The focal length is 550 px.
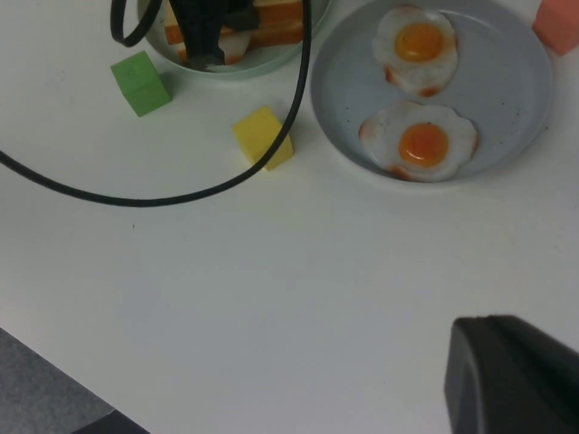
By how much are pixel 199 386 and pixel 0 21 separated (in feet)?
1.47

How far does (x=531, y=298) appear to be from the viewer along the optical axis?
39.4 cm

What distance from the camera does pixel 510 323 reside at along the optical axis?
104mm

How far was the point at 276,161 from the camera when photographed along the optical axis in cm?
45.6

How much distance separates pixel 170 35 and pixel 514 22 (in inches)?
11.58

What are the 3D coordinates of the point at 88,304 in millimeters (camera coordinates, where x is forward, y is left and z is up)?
(440, 164, -72)

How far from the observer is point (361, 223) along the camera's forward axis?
434 millimetres

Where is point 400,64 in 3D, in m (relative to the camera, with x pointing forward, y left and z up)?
(0.475, -0.095, 0.131)

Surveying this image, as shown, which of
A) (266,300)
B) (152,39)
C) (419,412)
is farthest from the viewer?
(152,39)

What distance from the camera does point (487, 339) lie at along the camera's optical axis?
99mm

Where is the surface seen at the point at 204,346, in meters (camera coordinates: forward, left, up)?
(0.413, 0.065, -0.099)

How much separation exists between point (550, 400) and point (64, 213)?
18.08 inches

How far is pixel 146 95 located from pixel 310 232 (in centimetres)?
19.3

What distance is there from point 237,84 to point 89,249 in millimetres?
198

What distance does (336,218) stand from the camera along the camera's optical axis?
0.44 metres

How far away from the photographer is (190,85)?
0.51m

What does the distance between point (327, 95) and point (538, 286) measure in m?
0.23

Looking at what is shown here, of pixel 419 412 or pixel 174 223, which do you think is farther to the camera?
pixel 174 223

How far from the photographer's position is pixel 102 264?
17.79 inches

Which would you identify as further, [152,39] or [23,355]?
[23,355]

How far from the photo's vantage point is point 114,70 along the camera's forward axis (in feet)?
1.58

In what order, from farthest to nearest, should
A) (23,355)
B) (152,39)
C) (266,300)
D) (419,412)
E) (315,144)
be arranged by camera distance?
(23,355) → (152,39) → (315,144) → (266,300) → (419,412)

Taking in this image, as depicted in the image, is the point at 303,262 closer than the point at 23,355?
Yes
